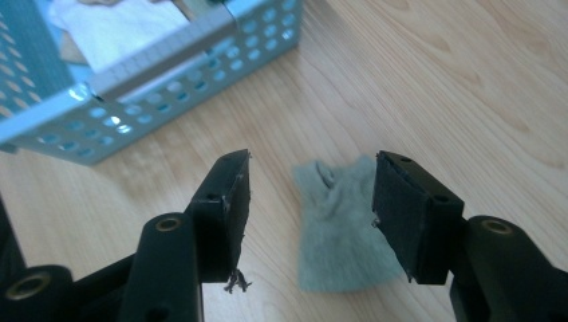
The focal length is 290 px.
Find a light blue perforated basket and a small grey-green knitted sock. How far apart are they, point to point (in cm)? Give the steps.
Light blue perforated basket: pixel (89, 120), depth ≈ 17.1 cm
Small grey-green knitted sock: pixel (347, 262), depth ≈ 18.8 cm
Difference across the image ≈ 18.0 cm
Depth difference = 18.8 - 17.1 = 1.7 cm
Distance = √(difference across the image² + depth difference²) = √(18.0² + 1.7²) = 18.1 cm
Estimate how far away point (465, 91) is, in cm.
22.4
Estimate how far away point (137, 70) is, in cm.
14.4
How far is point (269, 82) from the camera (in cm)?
23.1
